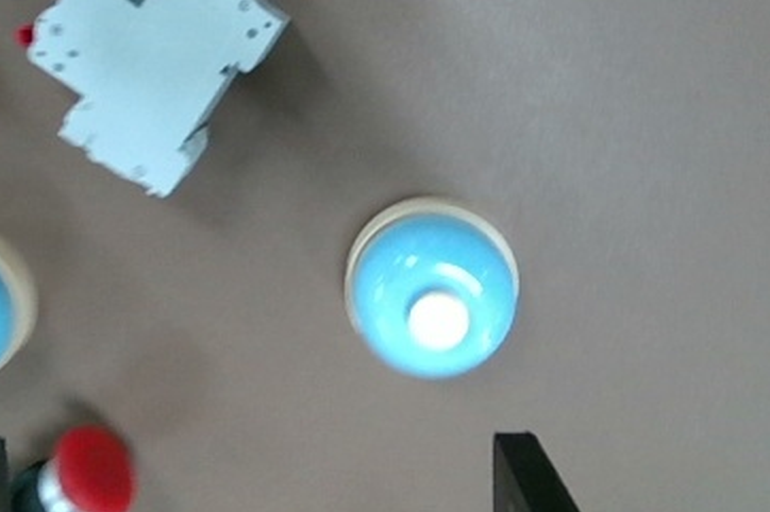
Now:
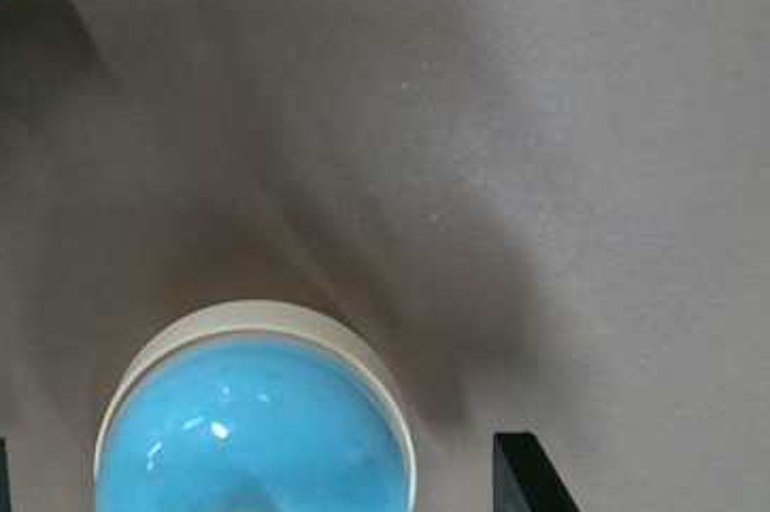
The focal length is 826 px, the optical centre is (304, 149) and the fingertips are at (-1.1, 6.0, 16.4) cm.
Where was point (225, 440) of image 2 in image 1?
[423, 262]
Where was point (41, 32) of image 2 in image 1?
[291, 65]
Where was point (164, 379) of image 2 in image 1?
[386, 237]
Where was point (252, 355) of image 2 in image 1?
[430, 225]
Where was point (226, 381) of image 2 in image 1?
[419, 237]
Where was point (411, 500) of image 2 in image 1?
[516, 292]
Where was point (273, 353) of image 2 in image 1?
[440, 223]
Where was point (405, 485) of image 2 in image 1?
[512, 285]
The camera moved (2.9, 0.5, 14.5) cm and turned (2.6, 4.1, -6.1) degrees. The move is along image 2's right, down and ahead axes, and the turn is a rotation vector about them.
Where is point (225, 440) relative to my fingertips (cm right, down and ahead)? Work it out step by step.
Same point in image 1: (423, 262)
Lens distortion: small
With the camera's turn undone = (423, 262) rotated by (-2.6, -4.1, 6.1) degrees = (349, 308)
Shift in y = 308 - 440 = -132 px
Pixels from centre = 308 - 149 = 159 px
Depth = (focal length · move down - pixels from centre · move ahead) / shift = (826 · 0.5 - 159 · 14.5) / (-132) = (413 - 2305.5) / (-132) = -1892.5 / (-132) = 14.3 cm
Right of the camera = (x - centre x) · depth / focal length = (225 - 304) · 14.3 / 826 = -1.4 cm
Down from the camera = (y - centre y) · depth / focal length = (440 - 149) · 14.3 / 826 = 5.0 cm
Offset = (right, down, depth) - fingertips = (-1.4, 5.0, 14.3) - (-1.1, 6.0, 16.4) = (-0.3, -1.0, -2.1) cm
Between the fingers? maybe
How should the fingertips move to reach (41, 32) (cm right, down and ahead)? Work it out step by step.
Same point in image 1: (291, 65)
Lens distortion: small
With the camera's turn undone = (291, 65) rotated by (-2.6, -4.1, 6.1) degrees = (239, 98)
Shift in x = 239 - 41 = 198 px
Pixels from centre = 239 - 304 = -65 px
Depth = (focal length · move right - pixels from centre · move ahead) / shift = (826 · 2.9 - (-65) · 14.5) / 198 = (2395.4 - (-942.5)) / 198 = 3337.9 / 198 = 16.9 cm
Right of the camera = (x - centre x) · depth / focal length = (41 - 304) · 16.9 / 826 = -5.4 cm
Down from the camera = (y - centre y) · depth / focal length = (32 - 149) · 16.9 / 826 = -2.4 cm
Offset = (right, down, depth) - fingertips = (-5.4, -2.4, 16.9) - (-1.1, 6.0, 16.4) = (-4.3, -8.4, 0.5) cm
Between the fingers? no
